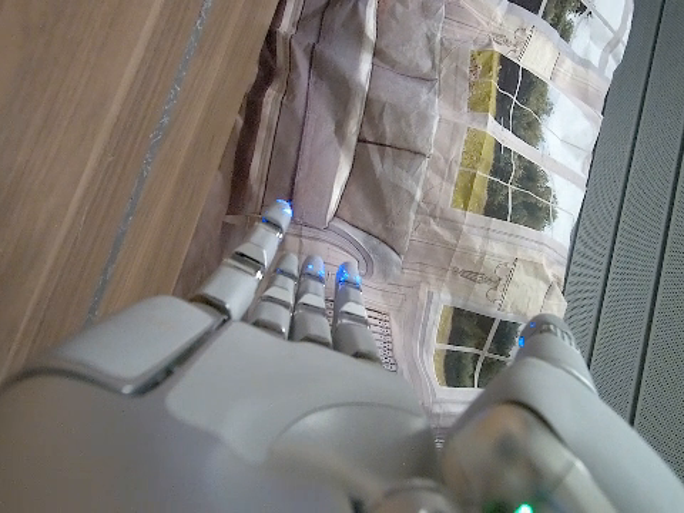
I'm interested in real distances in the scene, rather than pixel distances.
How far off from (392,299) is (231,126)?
433 mm

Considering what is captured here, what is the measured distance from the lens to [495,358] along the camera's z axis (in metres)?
0.70

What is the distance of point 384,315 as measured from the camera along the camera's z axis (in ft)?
2.08

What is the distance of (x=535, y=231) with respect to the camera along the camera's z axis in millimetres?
652

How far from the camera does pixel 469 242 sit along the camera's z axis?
0.64m

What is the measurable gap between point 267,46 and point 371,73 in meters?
0.21

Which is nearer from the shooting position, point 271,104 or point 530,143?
point 271,104

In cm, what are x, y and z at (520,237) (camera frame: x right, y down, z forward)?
(36.4, -3.5, 64.1)

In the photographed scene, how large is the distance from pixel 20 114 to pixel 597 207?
1961 mm

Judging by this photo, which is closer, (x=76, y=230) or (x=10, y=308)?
(x=10, y=308)

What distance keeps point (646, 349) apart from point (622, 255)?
15.17 inches

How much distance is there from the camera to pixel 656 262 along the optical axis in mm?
1227

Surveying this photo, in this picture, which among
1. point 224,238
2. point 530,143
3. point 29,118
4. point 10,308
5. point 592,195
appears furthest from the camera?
point 592,195

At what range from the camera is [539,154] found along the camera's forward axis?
714mm

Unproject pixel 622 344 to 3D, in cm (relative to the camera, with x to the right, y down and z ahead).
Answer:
(111.8, 32.4, 123.9)

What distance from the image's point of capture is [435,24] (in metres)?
0.70

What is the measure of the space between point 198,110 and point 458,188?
467 mm

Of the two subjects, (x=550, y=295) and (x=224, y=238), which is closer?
(x=224, y=238)

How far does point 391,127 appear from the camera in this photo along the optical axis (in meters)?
0.63

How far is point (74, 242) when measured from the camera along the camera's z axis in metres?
0.26

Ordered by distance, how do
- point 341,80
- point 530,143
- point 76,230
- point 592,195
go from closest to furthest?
1. point 76,230
2. point 341,80
3. point 530,143
4. point 592,195

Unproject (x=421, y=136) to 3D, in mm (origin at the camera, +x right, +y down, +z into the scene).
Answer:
(155, -216, 624)

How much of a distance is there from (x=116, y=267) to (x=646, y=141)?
1997 mm
